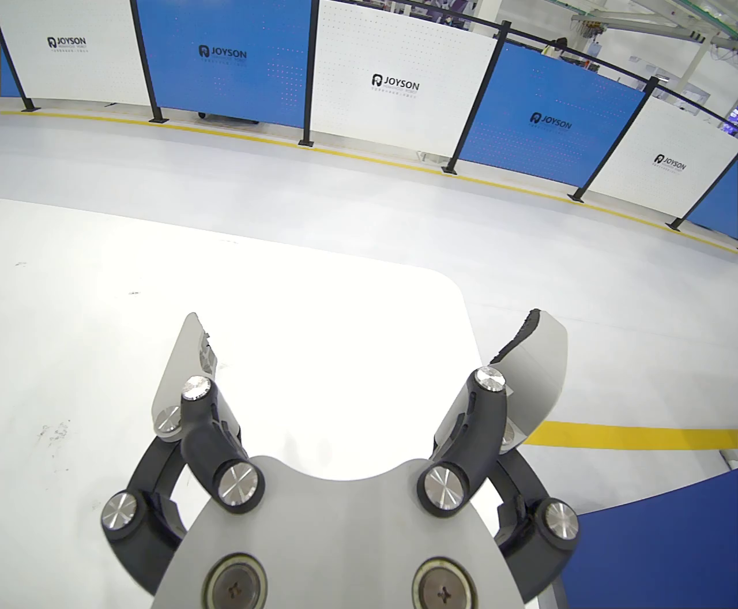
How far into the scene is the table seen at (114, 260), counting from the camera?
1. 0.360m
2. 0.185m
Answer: 1
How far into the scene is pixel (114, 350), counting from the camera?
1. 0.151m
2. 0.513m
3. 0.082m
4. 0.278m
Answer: 4
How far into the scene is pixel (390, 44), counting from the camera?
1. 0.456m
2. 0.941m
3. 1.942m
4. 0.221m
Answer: 3
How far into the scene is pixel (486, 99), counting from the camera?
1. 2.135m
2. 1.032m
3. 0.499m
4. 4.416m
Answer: 1
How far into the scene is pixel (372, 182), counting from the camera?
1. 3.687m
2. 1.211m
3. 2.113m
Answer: 3
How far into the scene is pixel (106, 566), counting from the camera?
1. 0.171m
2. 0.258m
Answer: 1
